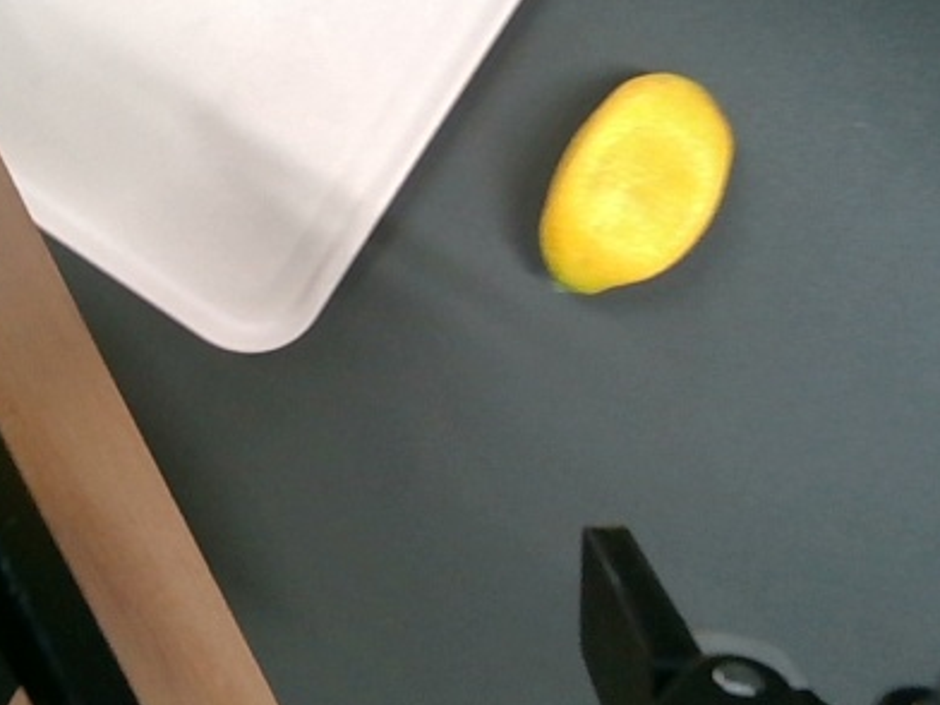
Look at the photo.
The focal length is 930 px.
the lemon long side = 8 cm.
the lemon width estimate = 6 cm.
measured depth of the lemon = 32 cm.
